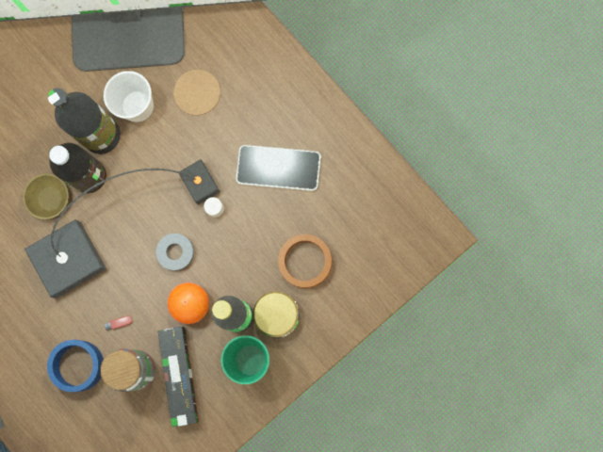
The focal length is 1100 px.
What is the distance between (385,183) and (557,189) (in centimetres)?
96.8

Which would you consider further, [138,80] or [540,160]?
[540,160]

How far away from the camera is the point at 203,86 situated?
2123mm

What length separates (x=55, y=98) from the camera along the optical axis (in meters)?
1.829

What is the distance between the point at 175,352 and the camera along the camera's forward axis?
2.027 meters

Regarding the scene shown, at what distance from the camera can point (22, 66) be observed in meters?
2.156

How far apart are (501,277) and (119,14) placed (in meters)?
1.289

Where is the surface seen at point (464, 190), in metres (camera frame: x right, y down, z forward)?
(0.434, -0.094, 2.914)

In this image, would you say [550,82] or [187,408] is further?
[550,82]

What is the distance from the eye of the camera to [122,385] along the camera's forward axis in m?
1.924

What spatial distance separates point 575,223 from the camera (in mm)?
2885

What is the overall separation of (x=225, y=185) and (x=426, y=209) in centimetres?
38.4

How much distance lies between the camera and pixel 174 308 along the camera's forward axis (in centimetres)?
200.9

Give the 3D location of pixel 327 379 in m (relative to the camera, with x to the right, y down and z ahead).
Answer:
(0.068, 0.400, 2.872)

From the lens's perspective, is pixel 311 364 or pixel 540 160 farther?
pixel 540 160

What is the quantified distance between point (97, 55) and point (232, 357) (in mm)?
646

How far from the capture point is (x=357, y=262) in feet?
6.772
